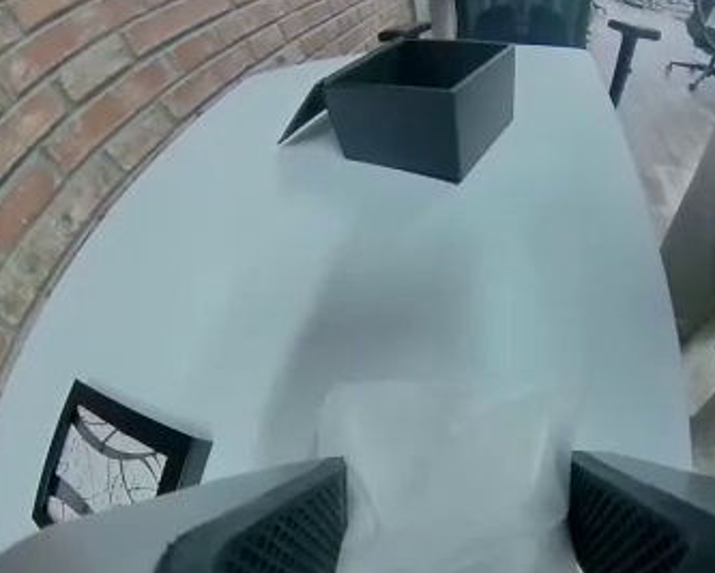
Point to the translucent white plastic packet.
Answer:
(449, 550)

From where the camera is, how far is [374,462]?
100mm

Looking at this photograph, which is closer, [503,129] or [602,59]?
[503,129]

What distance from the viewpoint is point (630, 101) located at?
56.32 inches

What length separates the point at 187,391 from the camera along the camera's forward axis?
19.2 cm

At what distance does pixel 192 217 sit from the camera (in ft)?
1.013

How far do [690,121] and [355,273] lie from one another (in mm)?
2454

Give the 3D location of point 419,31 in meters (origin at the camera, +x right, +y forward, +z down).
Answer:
(0.115, 0.696, -0.648)

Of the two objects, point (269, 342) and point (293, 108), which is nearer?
point (269, 342)

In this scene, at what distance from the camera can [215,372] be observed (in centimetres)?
19.2

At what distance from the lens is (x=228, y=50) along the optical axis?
0.542 metres

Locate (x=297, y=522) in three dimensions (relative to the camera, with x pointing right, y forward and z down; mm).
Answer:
(-18, 70, 56)

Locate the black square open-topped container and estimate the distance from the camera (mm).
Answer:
[417, 106], 190 mm

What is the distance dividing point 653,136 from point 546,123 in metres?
1.847

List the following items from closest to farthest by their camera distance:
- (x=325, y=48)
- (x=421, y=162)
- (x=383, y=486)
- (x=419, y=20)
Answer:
(x=383, y=486), (x=421, y=162), (x=325, y=48), (x=419, y=20)

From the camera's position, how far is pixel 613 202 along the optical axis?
16.6 cm

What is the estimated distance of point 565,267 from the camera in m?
0.153

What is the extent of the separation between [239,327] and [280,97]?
378 millimetres

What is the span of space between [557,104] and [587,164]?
0.354 feet
